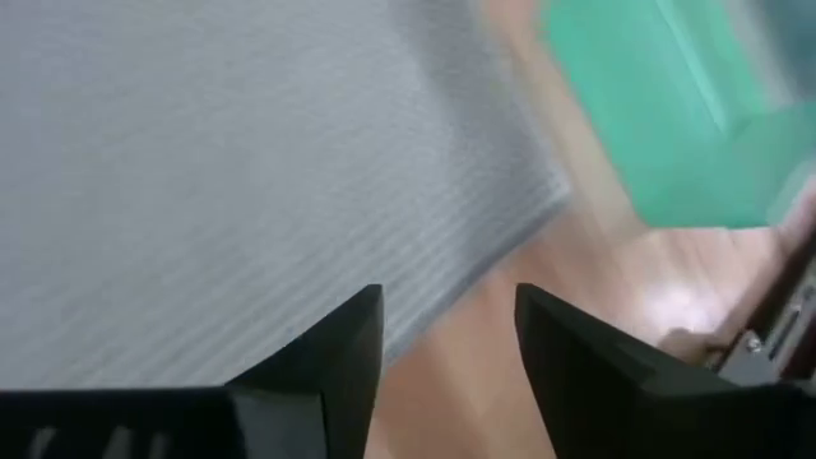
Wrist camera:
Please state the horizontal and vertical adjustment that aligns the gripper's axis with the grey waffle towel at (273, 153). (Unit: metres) 0.070 m left, then 0.025 m up.
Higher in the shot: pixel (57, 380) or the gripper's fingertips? The gripper's fingertips.
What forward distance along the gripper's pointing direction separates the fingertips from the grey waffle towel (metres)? 0.080 m.
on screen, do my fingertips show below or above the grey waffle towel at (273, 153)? Below.
